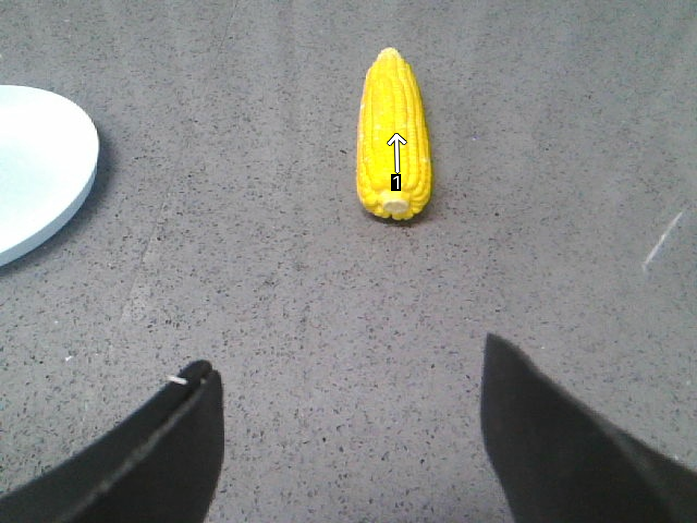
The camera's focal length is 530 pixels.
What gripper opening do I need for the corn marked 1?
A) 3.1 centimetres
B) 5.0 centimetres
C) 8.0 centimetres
B)
